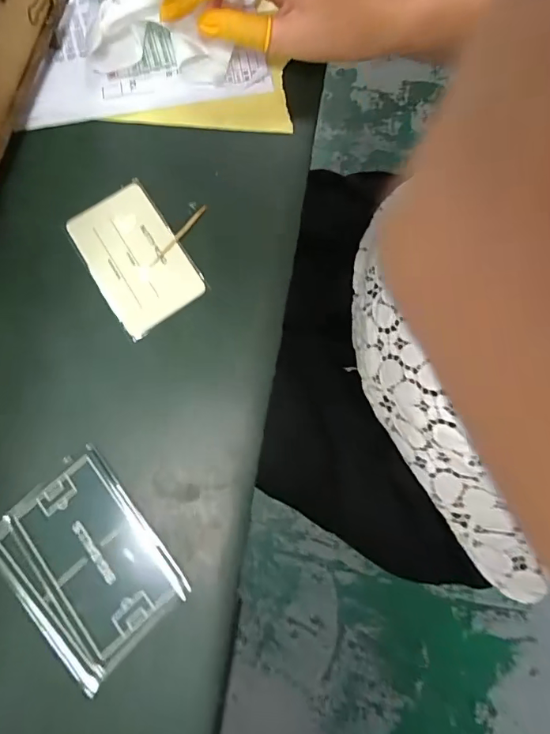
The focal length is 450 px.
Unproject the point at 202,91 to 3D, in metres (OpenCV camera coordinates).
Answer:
(-0.048, -0.188, 0.266)

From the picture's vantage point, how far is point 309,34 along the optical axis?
0.24m

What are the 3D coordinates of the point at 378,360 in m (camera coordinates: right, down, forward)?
(0.077, -0.015, 0.390)

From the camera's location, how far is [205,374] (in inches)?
11.24

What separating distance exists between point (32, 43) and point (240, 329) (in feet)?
0.77

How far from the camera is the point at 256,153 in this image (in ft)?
0.92

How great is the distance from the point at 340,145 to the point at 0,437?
1035 millimetres

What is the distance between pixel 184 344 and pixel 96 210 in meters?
0.10

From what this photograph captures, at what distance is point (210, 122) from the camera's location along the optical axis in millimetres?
271

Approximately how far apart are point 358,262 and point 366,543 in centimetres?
23.3

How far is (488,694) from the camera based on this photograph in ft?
3.61

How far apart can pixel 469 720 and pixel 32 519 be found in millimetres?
1078

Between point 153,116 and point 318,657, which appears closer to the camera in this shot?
point 153,116

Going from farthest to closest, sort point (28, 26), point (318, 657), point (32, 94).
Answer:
1. point (318, 657)
2. point (32, 94)
3. point (28, 26)

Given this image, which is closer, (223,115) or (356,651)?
(223,115)

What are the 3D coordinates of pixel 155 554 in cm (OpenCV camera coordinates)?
(-6.7, 8.9, 26.8)

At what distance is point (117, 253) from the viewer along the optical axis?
0.26m

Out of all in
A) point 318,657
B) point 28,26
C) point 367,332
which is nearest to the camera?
point 28,26

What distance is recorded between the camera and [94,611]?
0.858 ft

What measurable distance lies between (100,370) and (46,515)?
3.06 inches

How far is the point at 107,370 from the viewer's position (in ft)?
0.90

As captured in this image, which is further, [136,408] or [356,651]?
[356,651]

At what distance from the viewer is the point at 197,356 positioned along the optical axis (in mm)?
286
